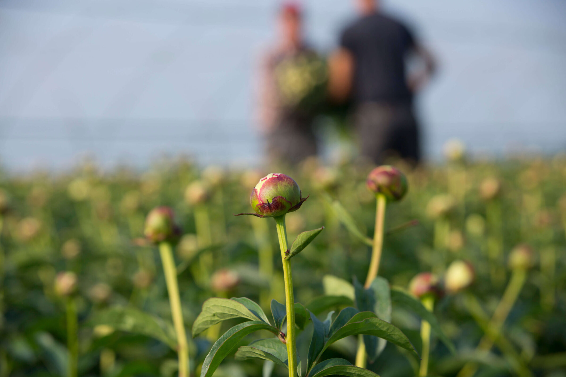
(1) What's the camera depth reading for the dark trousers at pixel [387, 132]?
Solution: 406 cm.
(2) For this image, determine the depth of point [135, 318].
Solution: 132 cm.
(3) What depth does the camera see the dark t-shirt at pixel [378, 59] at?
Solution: 402 cm.
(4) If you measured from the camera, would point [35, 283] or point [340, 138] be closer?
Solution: Point [35, 283].
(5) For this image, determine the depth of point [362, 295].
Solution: 124 cm.
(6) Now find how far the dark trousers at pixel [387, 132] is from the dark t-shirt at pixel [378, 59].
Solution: 43 cm.
